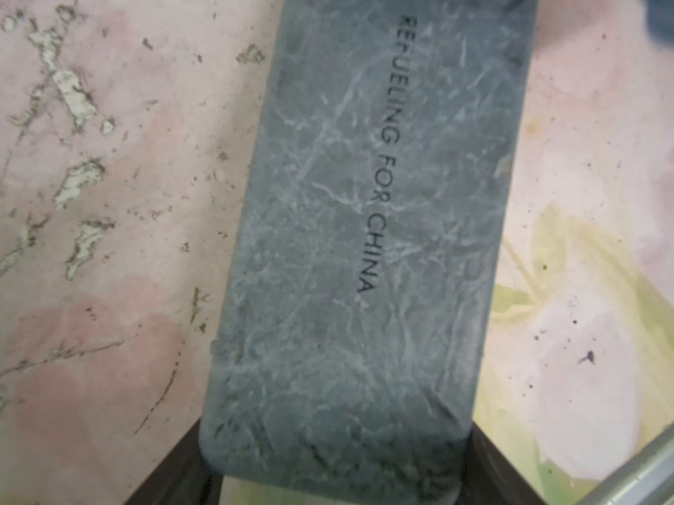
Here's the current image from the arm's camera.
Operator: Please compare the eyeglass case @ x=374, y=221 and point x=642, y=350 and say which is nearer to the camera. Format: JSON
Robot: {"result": "eyeglass case @ x=374, y=221"}
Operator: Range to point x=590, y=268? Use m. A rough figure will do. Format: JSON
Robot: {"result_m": 0.13}
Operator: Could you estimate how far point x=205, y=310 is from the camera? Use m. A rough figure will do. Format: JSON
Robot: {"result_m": 0.11}
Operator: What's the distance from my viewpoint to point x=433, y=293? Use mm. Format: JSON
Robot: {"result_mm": 78}
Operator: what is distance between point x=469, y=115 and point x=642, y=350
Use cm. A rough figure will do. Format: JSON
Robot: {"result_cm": 13}
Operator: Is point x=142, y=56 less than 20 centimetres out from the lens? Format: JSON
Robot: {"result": true}
